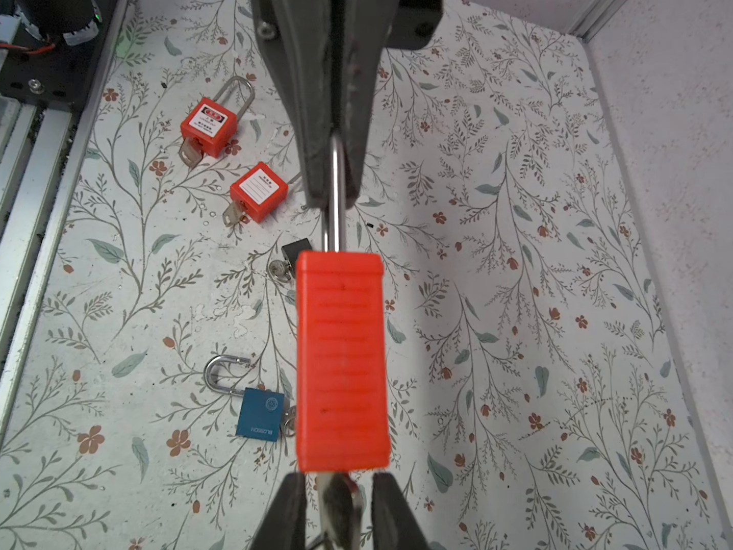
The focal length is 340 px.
The blue padlock at 261,414 is out of line with the gripper, and to fix that it must be moved in the image to the right.
The red padlock at 342,360 and the key at 342,509 differ in distance from the gripper's fingertips, and the closer object is the key.
Relative to the key at 342,509, the blue padlock at 261,414 in camera depth is farther.
